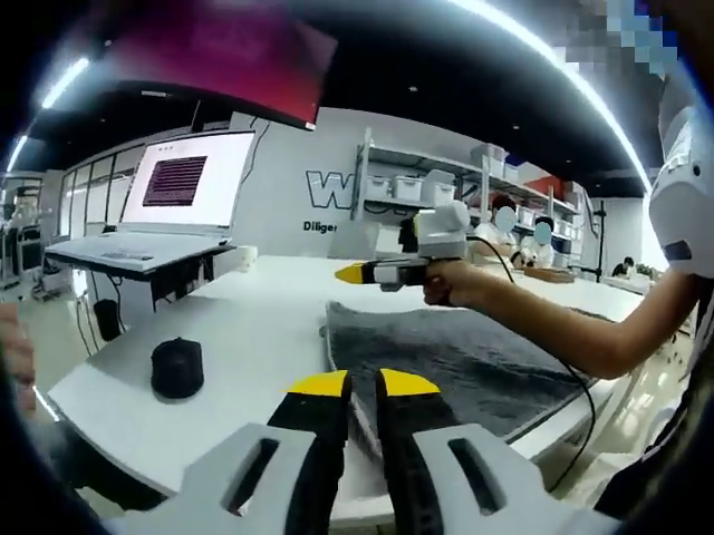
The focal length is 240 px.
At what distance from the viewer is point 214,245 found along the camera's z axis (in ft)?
1.071

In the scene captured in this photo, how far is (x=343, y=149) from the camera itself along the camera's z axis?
2790 mm

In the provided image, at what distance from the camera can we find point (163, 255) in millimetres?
213

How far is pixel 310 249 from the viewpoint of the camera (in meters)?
2.916

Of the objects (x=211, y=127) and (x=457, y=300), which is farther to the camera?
(x=211, y=127)

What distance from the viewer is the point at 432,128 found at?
9.685 feet

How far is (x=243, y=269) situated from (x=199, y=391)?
61.5cm

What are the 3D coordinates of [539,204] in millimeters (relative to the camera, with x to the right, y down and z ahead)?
(3182, -1119, 3210)

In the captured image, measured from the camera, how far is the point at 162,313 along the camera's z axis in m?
0.309

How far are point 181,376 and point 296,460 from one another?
0.598ft

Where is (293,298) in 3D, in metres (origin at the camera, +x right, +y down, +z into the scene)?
(-0.152, 0.070, 0.519)

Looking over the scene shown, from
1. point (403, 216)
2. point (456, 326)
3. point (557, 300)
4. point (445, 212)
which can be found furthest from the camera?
point (403, 216)

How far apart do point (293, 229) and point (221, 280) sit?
231.0 cm

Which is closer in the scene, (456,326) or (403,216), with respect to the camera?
(456,326)

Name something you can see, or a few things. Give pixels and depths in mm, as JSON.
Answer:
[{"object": "grey towel", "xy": [457, 362], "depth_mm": 266}, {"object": "white table", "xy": [257, 334], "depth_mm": 316}, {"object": "black mouse", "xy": [176, 368], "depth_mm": 149}]

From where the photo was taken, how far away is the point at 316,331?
0.356 m

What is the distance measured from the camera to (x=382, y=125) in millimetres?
2829

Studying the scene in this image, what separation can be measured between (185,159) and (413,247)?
2.610 m
